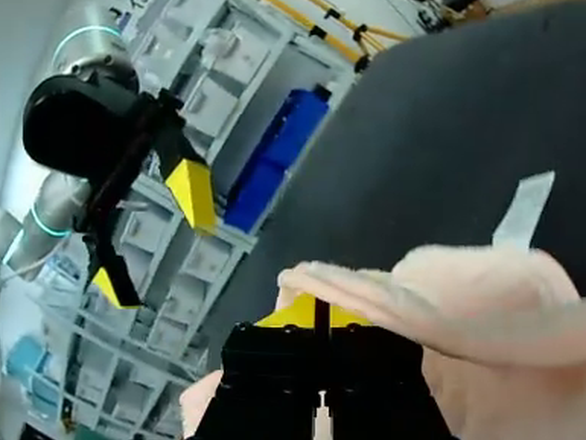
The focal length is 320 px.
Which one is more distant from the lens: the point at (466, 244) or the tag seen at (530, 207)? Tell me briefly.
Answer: Looks like the point at (466, 244).
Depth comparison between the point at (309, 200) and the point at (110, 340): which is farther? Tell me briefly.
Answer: The point at (110, 340) is more distant.
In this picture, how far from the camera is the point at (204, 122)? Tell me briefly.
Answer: The point at (204, 122) sits about 152.9 cm away.
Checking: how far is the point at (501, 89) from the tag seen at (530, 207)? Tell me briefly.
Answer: Looks like 11.9 cm.
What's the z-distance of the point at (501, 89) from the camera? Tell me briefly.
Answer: Somewhere near 19.9 cm.
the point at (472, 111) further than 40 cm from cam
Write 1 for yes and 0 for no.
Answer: 0
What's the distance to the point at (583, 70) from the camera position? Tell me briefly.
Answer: Approximately 12.4 cm.
